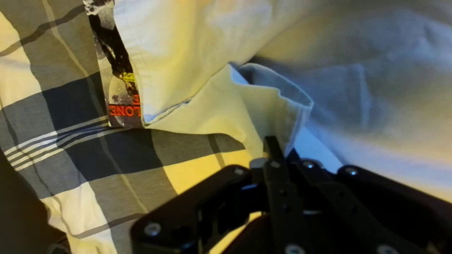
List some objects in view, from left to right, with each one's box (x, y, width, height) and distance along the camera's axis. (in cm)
1. plaid bedsheet: [0, 0, 250, 254]; 39.8 cm
2. book: [83, 0, 60, 128]; 32.6 cm

